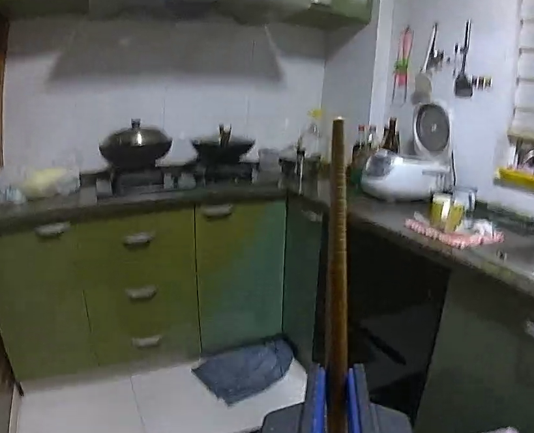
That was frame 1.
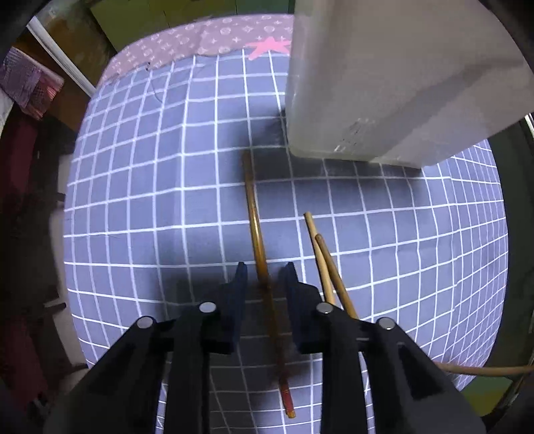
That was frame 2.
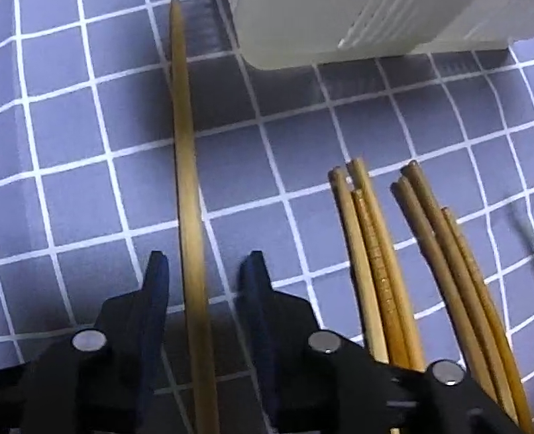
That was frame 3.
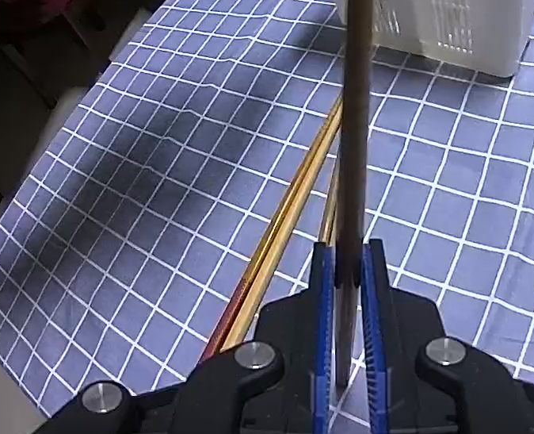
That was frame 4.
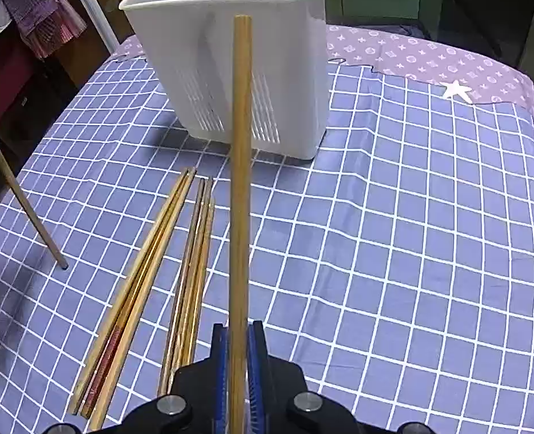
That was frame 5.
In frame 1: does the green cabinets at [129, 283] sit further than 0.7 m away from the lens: Yes
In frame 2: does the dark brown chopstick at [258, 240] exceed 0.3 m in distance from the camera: No
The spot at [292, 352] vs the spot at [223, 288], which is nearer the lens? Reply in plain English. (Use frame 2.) The spot at [223, 288] is nearer the lens.
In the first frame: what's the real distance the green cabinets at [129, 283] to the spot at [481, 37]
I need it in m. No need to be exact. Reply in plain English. It's about 1.7 m.
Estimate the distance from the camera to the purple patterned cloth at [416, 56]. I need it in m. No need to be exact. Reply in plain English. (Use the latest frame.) That's 0.4 m.
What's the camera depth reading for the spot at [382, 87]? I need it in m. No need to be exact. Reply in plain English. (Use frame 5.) 0.3 m.
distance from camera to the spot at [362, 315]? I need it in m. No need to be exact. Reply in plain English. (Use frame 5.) The spot at [362, 315] sits about 0.2 m away.
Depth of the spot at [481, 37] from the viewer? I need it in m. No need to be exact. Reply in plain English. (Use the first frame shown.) Approximately 1.4 m.
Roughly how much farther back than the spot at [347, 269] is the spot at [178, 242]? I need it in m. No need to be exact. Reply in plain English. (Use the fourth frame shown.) About 0.2 m further away.
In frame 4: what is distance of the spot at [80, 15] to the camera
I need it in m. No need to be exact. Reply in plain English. 1.3 m or so.
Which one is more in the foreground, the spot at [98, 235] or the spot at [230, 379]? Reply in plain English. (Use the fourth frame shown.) That would be the spot at [230, 379].
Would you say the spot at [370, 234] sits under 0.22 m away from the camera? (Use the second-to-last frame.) No
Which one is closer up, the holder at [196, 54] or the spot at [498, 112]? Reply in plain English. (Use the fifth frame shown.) The holder at [196, 54] is closer.
